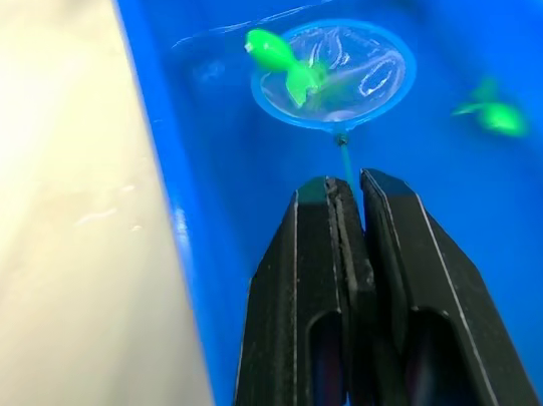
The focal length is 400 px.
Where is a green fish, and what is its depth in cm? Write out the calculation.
Position in the image: (498, 117)
Endpoints: (471, 95), (512, 136)
Apparent size = √((512 − 471)² + (136 − 95)²) = 58 px
Physical size ≈ 3.0 cm
Distance = focal length × physical size ÷ apparent size = 400 × 3.0 ÷ 58 = 20.7 cm
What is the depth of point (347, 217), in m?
0.074
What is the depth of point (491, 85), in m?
0.206
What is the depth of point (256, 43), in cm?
18.2
